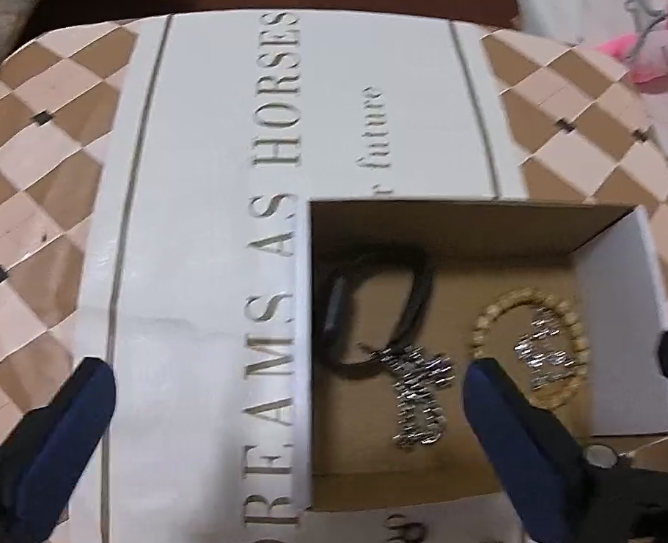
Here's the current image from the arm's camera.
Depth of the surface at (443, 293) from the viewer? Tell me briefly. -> The surface at (443, 293) has a depth from the camera of 24.5 centimeters.
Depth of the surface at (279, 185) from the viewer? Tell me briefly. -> The surface at (279, 185) has a depth from the camera of 25.8 centimeters.
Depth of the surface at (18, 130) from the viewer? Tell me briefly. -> The surface at (18, 130) has a depth from the camera of 25.2 centimeters.
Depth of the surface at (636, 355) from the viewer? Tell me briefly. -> The surface at (636, 355) has a depth from the camera of 19.7 centimeters.
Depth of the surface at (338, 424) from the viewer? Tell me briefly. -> The surface at (338, 424) has a depth from the camera of 21.8 centimeters.
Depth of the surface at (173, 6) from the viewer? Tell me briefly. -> The surface at (173, 6) has a depth from the camera of 88.0 centimeters.
